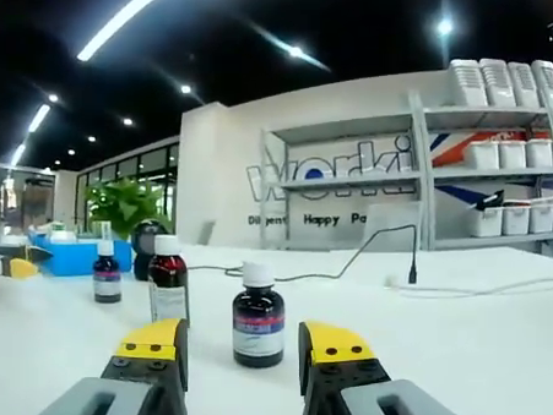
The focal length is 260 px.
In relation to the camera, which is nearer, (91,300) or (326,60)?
(91,300)

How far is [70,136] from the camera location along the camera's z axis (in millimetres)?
4167

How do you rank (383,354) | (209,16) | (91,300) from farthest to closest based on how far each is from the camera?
(209,16) → (91,300) → (383,354)

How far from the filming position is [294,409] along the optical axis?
0.137 m

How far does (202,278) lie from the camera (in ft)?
1.928

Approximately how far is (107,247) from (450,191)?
8.882 feet

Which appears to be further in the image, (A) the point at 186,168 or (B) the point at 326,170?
(A) the point at 186,168

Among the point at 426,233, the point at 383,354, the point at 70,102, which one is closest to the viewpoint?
the point at 383,354

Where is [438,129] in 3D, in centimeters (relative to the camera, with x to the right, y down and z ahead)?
(171.4, -79.4, 224.5)

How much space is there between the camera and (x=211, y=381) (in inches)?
6.66

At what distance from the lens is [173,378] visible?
6.0 centimetres

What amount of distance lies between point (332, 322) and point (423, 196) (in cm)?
186.2

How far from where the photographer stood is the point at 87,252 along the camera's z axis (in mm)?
477

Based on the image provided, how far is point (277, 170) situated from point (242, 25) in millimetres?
1691

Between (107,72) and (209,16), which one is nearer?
(209,16)

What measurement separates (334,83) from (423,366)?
10.529 ft

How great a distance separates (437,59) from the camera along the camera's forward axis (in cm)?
233.2

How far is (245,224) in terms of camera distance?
317.3cm

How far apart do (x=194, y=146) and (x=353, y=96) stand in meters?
2.174

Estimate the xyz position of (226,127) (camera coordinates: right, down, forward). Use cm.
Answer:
(-68.0, -109.7, 340.0)

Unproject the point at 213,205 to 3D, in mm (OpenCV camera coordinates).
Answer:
(-776, -29, 3166)

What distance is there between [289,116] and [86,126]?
4049 millimetres

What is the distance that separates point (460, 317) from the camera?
0.829 ft
